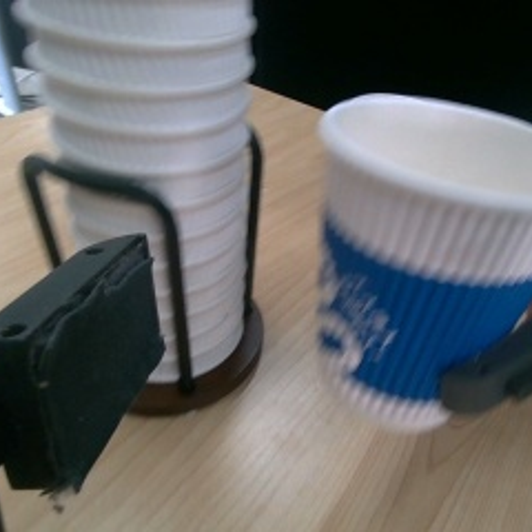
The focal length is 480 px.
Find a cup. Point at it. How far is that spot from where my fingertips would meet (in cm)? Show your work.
Where the fingertips would meet: at (375, 274), depth ≈ 11.2 cm
Cup: at (437, 267), depth ≈ 11.7 cm
Ahead = object depth - fingertip depth = 11.7 - 11.2 = 0.5 cm
Right of the fingertips ≈ 1.6 cm
Down from the fingertips ≈ -0.2 cm
Total distance = √(ahead² + right² + down²) = √(0.5² + 1.6² + (-0.2)²) = 1.7 cm
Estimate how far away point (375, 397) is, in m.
0.147
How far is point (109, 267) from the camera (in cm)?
8.2
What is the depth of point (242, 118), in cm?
19.7
